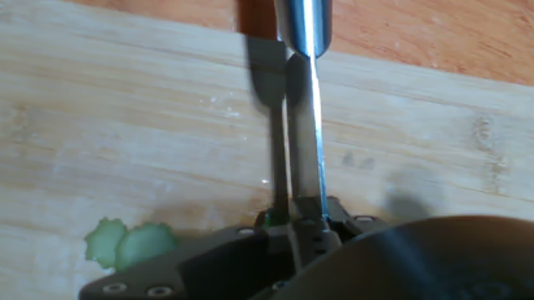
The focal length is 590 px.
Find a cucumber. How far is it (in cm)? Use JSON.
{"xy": [104, 239], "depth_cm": 27.4}
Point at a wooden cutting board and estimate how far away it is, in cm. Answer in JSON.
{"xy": [92, 113], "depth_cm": 28.7}
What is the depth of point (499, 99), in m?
0.289
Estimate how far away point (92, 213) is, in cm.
28.0
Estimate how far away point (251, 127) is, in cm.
28.7
